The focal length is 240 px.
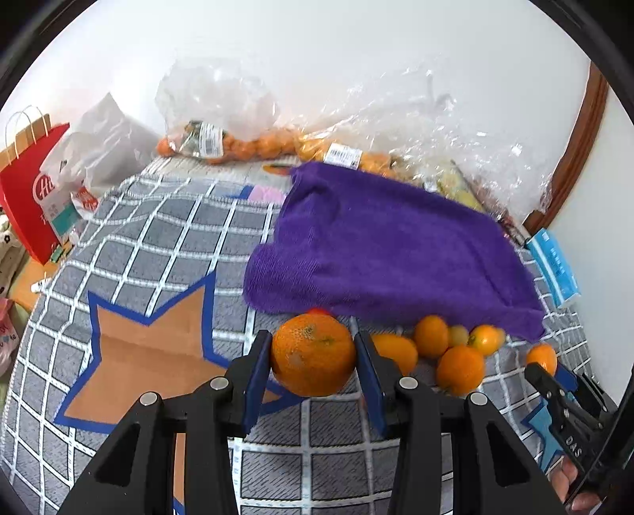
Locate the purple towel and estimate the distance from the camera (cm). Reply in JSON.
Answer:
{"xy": [388, 246], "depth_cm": 26.8}

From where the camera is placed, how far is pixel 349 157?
35.6 cm

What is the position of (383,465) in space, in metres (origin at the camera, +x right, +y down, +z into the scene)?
(0.047, 0.128, 0.121)

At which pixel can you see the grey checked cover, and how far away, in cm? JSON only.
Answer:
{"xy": [167, 238], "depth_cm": 21.0}

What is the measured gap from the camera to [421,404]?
62 millimetres

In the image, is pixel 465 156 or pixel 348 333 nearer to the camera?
pixel 348 333

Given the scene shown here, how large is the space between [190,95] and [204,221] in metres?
0.150

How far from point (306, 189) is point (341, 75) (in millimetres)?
282

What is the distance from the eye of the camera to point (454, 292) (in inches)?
9.55

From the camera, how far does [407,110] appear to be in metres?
0.334

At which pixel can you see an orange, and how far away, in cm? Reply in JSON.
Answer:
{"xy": [313, 355], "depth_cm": 9.9}

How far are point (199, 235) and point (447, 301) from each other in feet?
0.796

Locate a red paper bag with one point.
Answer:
(30, 190)

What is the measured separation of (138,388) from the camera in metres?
0.122

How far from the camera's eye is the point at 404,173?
14.41 inches

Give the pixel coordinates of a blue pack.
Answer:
(555, 266)

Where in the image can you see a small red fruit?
(319, 312)

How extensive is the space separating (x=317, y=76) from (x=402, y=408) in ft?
1.553

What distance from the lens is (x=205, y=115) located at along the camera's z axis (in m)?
0.217

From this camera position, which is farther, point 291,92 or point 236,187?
point 291,92

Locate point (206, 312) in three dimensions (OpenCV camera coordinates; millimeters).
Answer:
(-82, 29, 172)

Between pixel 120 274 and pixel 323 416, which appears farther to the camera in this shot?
pixel 120 274

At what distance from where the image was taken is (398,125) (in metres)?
0.349
